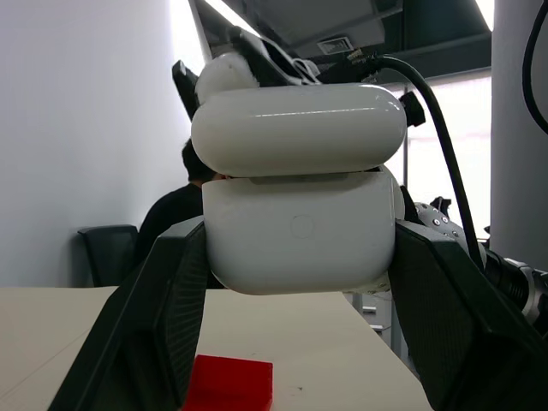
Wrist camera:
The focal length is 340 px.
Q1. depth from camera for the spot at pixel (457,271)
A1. 0.066m.

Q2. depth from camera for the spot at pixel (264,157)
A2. 0.079m.

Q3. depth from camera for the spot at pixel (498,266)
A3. 0.269m.

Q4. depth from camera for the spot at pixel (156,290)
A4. 0.063m.

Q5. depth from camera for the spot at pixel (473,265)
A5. 0.067m.

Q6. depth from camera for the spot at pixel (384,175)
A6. 0.089m.

